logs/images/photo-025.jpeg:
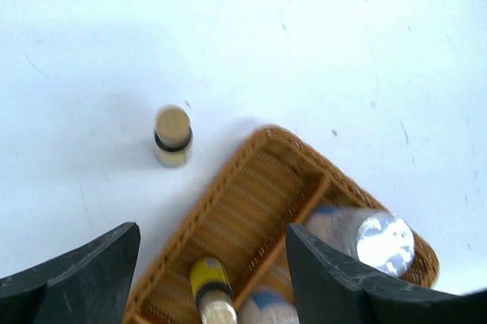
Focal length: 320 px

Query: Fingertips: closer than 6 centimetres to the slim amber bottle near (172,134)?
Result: no
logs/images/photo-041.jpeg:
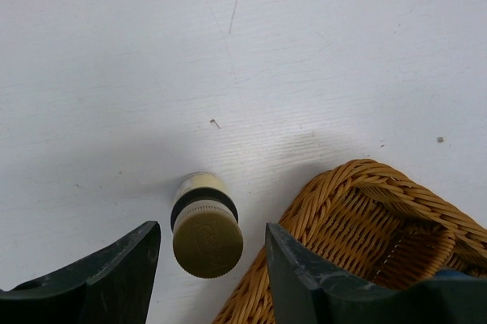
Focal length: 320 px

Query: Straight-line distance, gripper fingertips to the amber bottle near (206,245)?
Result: 2.6 centimetres
